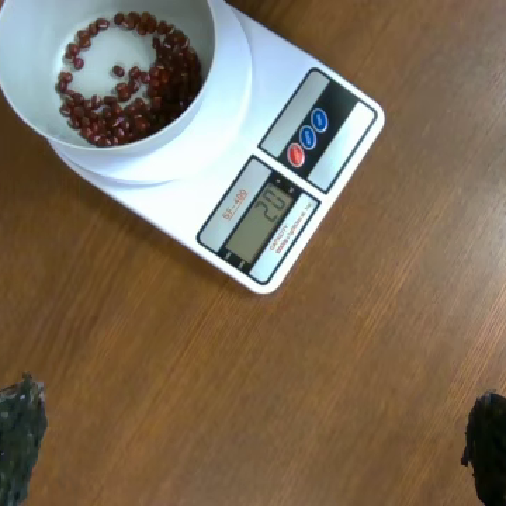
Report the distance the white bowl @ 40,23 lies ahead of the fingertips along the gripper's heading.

0.224 m.

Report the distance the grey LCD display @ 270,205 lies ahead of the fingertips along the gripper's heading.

0.213 m.

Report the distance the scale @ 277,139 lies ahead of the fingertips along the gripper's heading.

0.235 m.

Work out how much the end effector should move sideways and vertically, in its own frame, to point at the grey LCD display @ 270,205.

0.005 m right, 0.032 m down.

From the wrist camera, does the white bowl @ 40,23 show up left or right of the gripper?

Left.

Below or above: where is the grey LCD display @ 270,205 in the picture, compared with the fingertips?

Above.

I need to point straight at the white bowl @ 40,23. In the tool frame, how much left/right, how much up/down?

0.130 m left, 0.077 m up.

